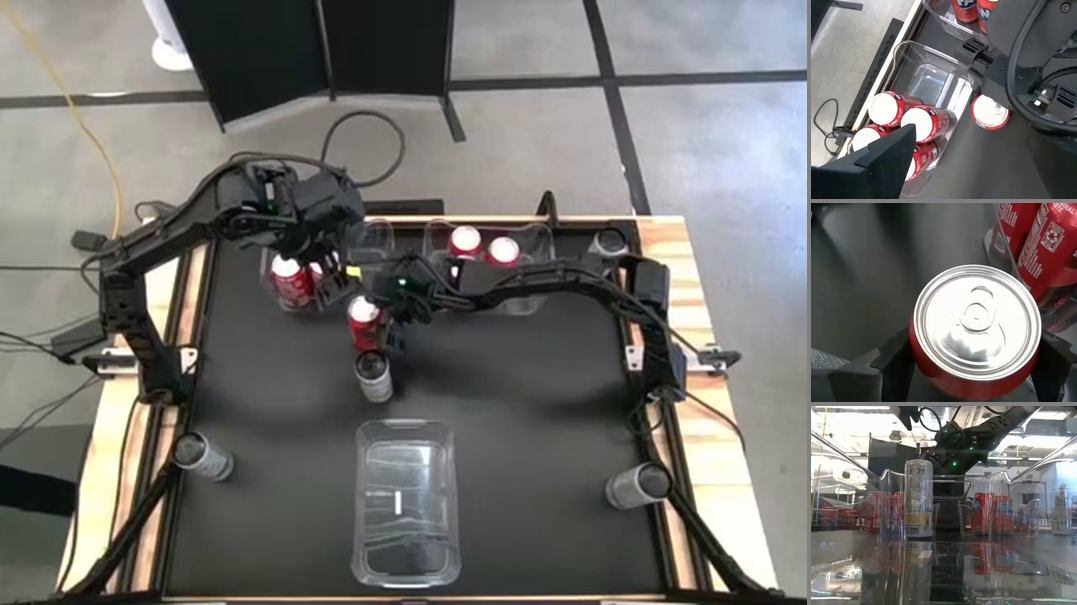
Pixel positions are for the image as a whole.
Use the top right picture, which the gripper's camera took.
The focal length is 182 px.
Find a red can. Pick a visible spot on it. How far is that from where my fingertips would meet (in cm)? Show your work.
Where the fingertips would meet: at (972, 134), depth: about 11.0 cm
Red can: at (990, 111), depth: about 28.9 cm
Forward = object depth - fingertip depth = 28.9 - 11.0 = 17.9 cm
Right of the fingertips: about 4.5 cm
Down from the fingertips: about -0.4 cm
Straight-line distance = sqrt(forward^2 + right^2 + down^2) = sqrt(17.9^2 + 4.5^2 + (-0.4)^2) = 18.5 cm
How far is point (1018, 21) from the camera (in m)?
0.131
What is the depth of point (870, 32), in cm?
140.3
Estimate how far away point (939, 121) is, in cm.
32.6
